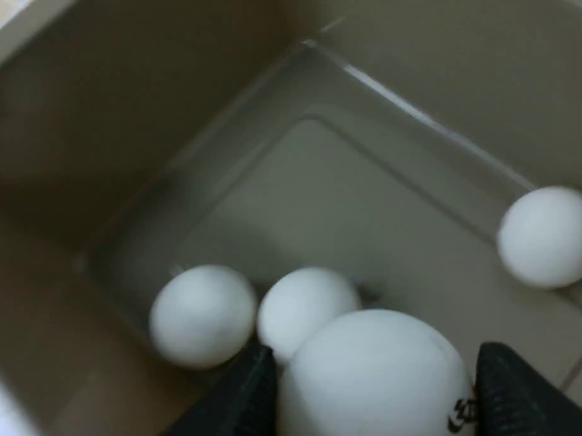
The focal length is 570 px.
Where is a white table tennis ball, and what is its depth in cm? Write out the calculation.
Position in the image: (550, 239)
Edge pixels: (529, 193), (573, 281)
Apparent size = √((573 - 529)² + (281 - 193)²) = 98 px
True size ≈ 3.7 cm
Depth = focal length · true size / apparent size = 570 · 3.7 / 98 = 21.5 cm
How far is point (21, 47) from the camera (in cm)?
19.8
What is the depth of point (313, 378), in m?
0.097
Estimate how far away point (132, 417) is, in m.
0.186
